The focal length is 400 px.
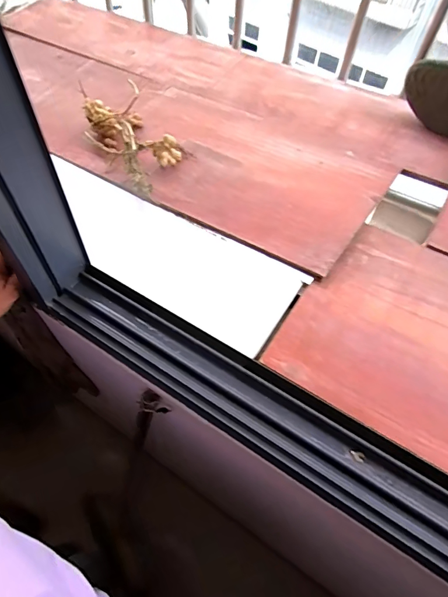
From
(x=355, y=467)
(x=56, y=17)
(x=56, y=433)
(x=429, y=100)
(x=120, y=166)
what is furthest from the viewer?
(x=56, y=433)

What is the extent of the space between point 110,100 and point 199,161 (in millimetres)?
249

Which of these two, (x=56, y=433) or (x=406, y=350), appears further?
(x=56, y=433)

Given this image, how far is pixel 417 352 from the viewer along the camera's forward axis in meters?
0.48

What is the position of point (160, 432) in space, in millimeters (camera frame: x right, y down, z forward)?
(-253, 512, 1493)

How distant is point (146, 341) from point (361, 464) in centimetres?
26.9

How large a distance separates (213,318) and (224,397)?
38.9 cm

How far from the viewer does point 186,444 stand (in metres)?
1.48

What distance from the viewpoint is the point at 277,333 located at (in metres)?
0.48

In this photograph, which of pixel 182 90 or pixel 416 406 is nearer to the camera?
pixel 416 406

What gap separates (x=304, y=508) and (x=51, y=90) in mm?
1356

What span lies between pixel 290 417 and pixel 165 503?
1.24 meters

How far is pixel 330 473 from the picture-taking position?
1.393 ft

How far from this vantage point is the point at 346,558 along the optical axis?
1239 mm

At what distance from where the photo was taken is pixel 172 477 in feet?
4.88

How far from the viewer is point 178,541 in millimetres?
1430

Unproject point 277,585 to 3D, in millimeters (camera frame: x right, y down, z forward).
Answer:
(157, 908, 1287)

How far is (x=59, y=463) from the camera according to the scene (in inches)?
45.75

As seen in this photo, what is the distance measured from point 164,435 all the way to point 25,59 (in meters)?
1.26

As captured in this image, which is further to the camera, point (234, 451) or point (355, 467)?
point (234, 451)

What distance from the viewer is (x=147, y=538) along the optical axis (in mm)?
1448

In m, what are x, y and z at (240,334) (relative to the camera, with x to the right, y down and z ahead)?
(0.027, 0.076, 0.841)

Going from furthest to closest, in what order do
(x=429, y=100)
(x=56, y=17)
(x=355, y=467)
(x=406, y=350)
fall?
(x=56, y=17) → (x=429, y=100) → (x=406, y=350) → (x=355, y=467)
